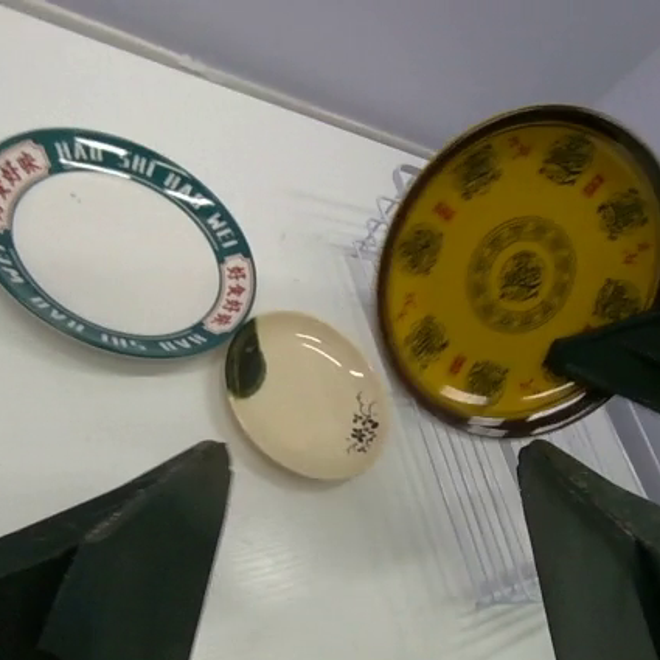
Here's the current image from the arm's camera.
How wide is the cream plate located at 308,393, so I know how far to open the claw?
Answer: 149 millimeters
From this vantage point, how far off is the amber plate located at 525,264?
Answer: 276 millimeters
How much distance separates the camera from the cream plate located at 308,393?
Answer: 499 millimeters
